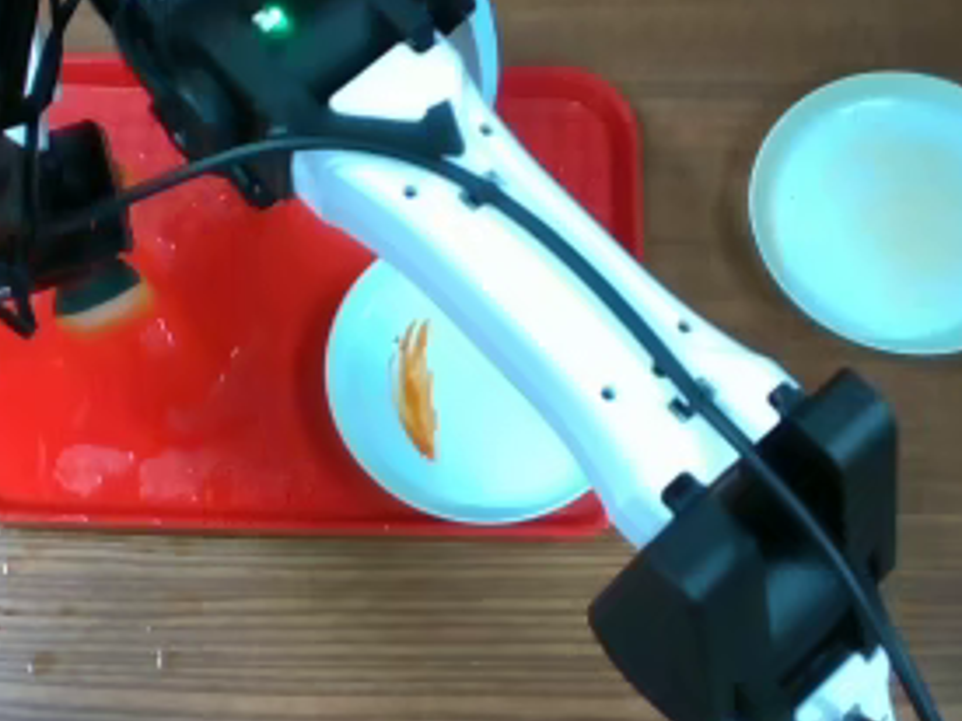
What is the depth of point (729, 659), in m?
0.509
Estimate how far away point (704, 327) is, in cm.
50.6
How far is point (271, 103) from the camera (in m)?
0.526
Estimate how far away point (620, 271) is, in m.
0.511
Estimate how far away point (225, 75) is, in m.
0.537
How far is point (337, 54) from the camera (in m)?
0.532
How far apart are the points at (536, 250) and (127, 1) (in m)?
0.201
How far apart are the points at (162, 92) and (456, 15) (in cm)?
16.1
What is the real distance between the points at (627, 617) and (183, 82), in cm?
23.6
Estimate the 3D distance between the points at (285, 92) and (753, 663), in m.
0.242
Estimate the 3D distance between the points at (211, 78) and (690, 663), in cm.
25.1
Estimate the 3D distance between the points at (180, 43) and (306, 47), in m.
0.049
